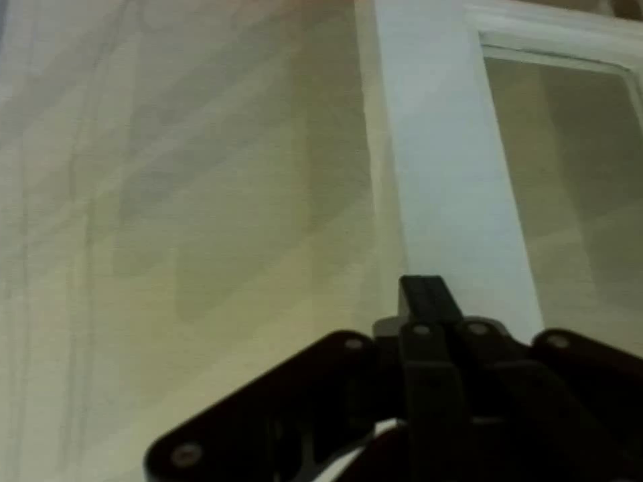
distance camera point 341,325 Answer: It's about 41.0 cm away.
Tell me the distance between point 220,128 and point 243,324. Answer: The distance is about 19.9 cm.
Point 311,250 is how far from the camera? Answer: Its depth is about 43.7 cm.
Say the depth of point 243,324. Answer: Depth: 41.7 cm.
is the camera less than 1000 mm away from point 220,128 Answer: yes
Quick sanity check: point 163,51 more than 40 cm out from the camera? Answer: yes
